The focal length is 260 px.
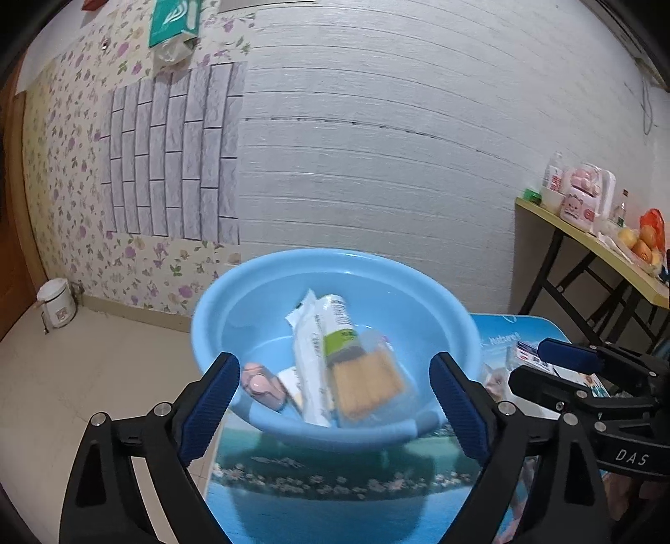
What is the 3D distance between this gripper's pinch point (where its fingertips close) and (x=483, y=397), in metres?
0.078

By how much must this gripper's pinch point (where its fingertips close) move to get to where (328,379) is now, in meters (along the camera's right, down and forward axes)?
(-0.005, 0.048, 0.084)

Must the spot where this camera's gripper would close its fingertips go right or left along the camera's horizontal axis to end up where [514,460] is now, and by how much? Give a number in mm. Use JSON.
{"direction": "right", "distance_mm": 49}

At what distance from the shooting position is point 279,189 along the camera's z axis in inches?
27.86

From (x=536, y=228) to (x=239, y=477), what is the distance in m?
1.064

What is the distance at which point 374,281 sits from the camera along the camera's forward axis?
1.067 feet

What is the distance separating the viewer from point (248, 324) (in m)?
0.269

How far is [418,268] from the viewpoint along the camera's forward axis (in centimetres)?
83.1

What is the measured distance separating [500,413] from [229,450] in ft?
0.700

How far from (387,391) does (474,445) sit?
142mm

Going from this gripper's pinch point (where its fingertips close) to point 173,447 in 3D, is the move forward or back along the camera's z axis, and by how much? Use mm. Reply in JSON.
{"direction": "back", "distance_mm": 79}

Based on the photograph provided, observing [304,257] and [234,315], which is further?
[304,257]

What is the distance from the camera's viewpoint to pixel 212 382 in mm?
84

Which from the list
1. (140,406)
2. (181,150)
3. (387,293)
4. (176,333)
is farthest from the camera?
(176,333)

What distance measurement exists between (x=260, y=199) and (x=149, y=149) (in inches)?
18.15

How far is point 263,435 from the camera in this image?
199 mm

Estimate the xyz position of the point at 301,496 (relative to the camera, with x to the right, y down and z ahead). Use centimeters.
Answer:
(-2.6, 17.0, 15.3)

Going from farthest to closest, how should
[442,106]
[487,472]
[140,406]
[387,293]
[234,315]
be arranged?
1. [140,406]
2. [442,106]
3. [387,293]
4. [234,315]
5. [487,472]

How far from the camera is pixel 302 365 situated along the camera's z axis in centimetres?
22.7

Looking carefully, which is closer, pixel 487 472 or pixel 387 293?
pixel 487 472

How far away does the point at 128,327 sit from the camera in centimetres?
97.9

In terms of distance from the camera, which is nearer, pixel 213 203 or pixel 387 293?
pixel 387 293

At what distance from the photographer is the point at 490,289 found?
0.866m

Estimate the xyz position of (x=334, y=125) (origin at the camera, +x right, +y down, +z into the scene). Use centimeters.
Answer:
(0.1, -43.2, 60.9)

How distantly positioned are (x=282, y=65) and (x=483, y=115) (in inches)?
23.57

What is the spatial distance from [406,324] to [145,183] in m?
0.935

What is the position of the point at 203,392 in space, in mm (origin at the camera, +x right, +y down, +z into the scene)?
(-47, 39, 77)
